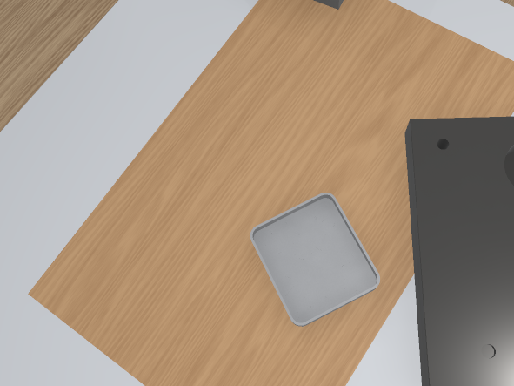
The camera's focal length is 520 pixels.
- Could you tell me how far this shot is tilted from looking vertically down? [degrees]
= 20
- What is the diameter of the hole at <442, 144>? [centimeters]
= 0.9
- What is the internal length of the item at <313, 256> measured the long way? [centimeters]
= 8.1
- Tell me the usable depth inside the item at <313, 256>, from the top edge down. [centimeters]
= 0.8
